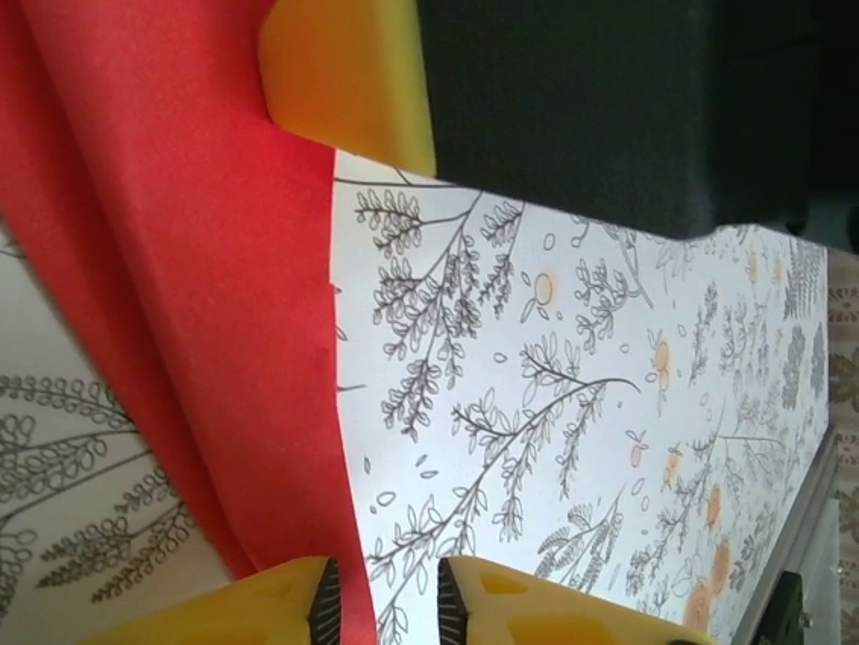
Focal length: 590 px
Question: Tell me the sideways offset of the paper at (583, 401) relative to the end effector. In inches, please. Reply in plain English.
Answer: The side-to-side move that centers the gripper on the paper at (583, 401) is 2.5 in right.

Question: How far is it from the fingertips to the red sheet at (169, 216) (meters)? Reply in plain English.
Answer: Measured from the fingertips, the red sheet at (169, 216) is 0.065 m away.

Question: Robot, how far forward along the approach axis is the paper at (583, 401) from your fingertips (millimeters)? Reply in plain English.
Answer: Only counting the approach direction, the paper at (583, 401) is forward of the fingertip plane by 93 mm.

